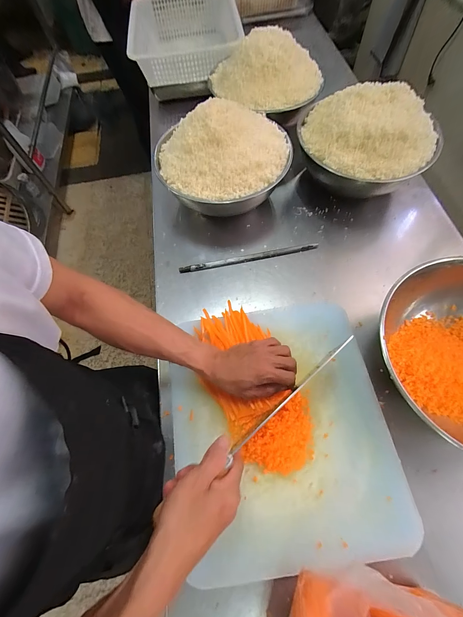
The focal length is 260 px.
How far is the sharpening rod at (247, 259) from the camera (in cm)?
60.8
